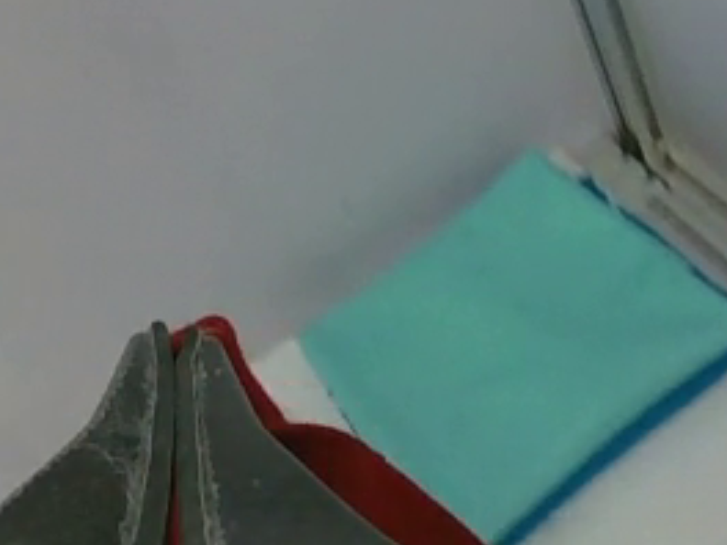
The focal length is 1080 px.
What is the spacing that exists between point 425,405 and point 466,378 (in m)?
0.032

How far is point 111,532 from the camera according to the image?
0.267 feet

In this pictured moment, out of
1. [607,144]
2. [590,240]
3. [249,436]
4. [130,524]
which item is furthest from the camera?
[607,144]

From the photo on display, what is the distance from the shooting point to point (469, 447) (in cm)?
69.0

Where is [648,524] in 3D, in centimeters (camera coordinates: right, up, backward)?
(16.0, -14.3, -65.5)

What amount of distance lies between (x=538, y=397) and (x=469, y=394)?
44 millimetres

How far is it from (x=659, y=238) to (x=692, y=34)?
12.9 centimetres

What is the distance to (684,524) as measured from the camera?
64.8cm

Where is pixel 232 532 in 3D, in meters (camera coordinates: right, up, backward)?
(-0.010, -0.020, -0.083)

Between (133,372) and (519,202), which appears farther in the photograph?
(519,202)

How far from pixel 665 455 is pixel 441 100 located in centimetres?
27.2

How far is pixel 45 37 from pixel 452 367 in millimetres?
334

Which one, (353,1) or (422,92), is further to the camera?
(422,92)

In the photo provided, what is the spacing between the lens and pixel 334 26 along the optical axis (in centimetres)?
68.3

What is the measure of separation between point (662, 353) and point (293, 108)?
272 mm

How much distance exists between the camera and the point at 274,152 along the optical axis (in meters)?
0.724

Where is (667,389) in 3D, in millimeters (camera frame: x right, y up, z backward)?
(173, -67, -662)

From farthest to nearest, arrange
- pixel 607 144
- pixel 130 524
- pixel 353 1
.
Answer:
1. pixel 607 144
2. pixel 353 1
3. pixel 130 524

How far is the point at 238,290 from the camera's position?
787 mm

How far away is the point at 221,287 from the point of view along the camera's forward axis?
77.8cm

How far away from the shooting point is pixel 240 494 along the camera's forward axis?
0.091 metres

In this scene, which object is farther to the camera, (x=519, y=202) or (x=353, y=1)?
(x=519, y=202)

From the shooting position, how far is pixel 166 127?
0.673m
